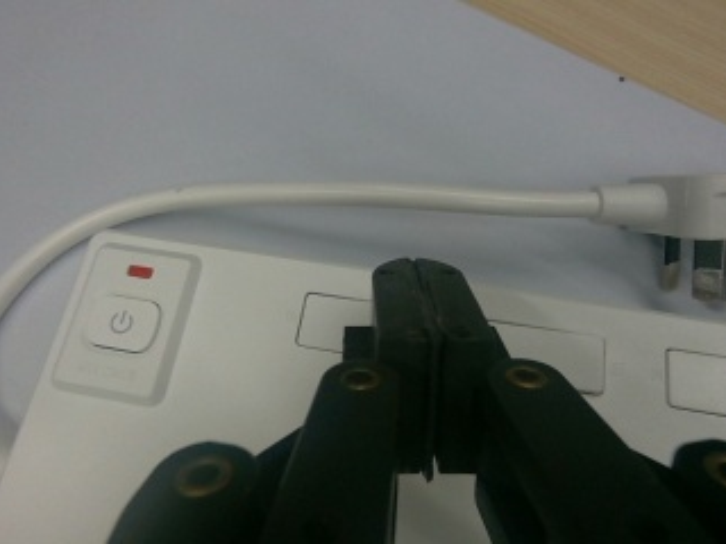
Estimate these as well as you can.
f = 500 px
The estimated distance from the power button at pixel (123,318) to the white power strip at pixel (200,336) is 2.0 centimeters.
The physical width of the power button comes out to 1.8 centimeters.
